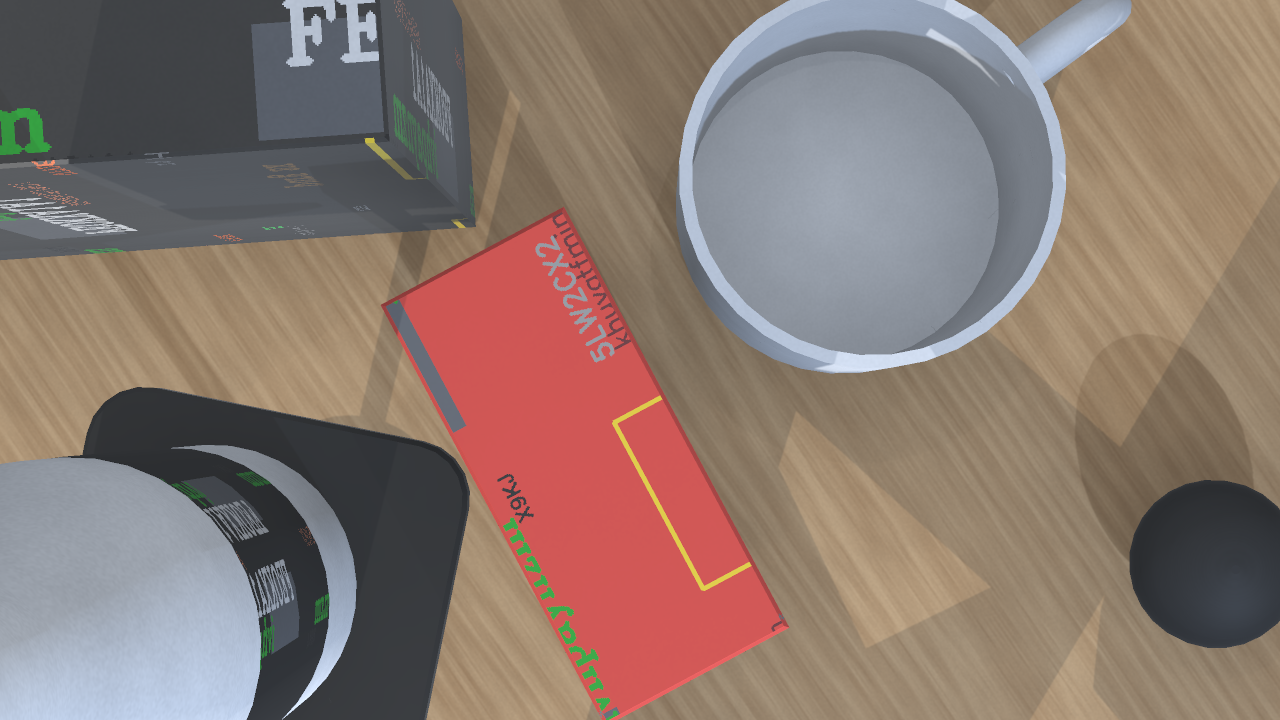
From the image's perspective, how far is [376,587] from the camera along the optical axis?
476 mm

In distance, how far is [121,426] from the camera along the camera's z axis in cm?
47.7

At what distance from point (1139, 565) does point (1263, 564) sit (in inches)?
1.22

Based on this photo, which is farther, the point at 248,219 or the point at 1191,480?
the point at 1191,480

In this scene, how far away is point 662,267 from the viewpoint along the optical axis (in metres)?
0.612

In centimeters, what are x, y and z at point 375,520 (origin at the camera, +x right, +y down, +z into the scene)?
(-5.5, 3.3, 47.7)

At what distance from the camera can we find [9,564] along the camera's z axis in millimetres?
306

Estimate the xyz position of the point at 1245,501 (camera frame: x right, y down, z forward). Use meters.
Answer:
(0.151, 0.035, 0.575)

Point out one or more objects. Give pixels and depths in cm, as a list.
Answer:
- box (584, 466): 42.7 cm

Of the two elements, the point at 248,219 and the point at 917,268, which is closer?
the point at 248,219

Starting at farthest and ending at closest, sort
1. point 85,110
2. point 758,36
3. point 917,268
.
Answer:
1. point 917,268
2. point 758,36
3. point 85,110

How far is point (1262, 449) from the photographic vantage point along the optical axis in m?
0.610

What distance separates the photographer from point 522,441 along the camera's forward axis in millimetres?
427

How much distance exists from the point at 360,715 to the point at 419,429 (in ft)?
0.480

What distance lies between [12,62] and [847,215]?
0.843ft

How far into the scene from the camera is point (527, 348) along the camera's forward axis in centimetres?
42.8

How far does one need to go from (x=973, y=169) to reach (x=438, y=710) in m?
0.201

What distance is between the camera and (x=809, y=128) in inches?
23.94
